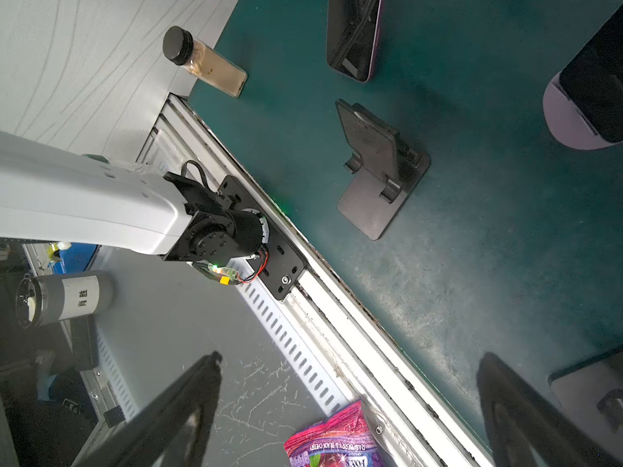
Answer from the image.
left/right + up/down from the gripper axis to the small bottle
Left by 0.213m; up by 0.107m.
i need the depth for the small bottle
Approx. 0.362m.
